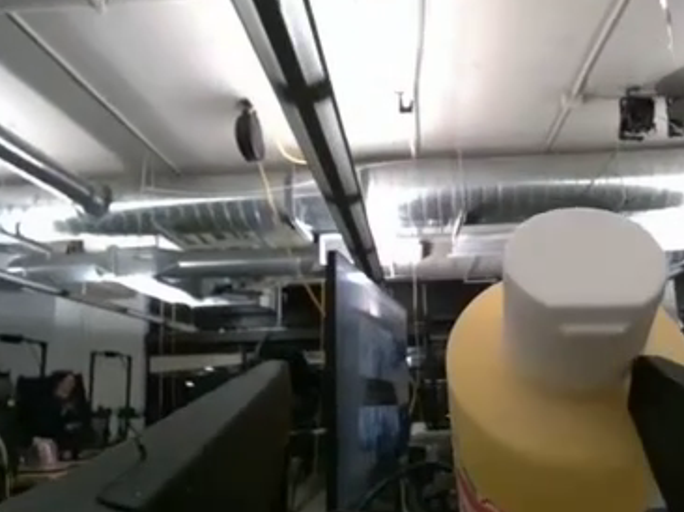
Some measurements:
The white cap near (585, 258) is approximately 2.4 centimeters in width.
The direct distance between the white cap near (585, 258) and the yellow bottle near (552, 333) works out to 1.4 centimeters.
